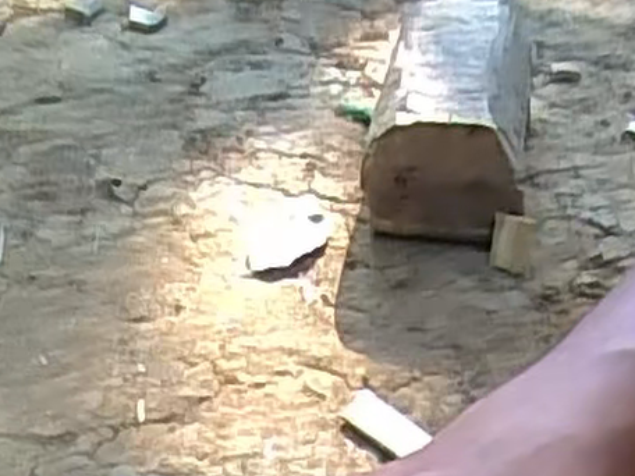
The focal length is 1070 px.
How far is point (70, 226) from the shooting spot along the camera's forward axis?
0.936 metres

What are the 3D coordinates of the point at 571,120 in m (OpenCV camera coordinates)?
(0.264, -0.122, 1.115)

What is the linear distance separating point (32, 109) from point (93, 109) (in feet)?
0.213

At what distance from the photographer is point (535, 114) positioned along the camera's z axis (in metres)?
1.114

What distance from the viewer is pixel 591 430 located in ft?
1.077

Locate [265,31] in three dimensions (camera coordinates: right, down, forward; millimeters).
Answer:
(-62, -246, 1280)

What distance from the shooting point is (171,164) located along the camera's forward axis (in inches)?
40.06

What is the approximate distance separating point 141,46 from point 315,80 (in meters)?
0.227

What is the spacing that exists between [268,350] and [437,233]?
0.190 meters

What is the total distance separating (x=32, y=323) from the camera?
2.757 ft

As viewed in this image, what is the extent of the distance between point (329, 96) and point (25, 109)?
32.0 centimetres

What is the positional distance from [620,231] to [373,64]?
38.4cm

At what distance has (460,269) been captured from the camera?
0.877 metres

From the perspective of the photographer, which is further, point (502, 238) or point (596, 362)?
point (502, 238)

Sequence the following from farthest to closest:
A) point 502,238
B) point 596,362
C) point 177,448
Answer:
1. point 502,238
2. point 177,448
3. point 596,362

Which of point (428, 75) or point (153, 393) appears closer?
point (153, 393)

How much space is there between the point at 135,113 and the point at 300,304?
1.182 ft

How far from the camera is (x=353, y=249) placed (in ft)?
3.017

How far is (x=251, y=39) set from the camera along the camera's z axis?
4.109 feet

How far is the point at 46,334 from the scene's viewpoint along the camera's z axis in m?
0.831

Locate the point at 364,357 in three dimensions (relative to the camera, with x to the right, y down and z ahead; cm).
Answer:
(3.5, 9.0, 80.9)

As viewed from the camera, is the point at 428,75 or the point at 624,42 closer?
the point at 428,75

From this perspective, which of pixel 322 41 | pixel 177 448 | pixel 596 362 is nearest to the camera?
pixel 596 362
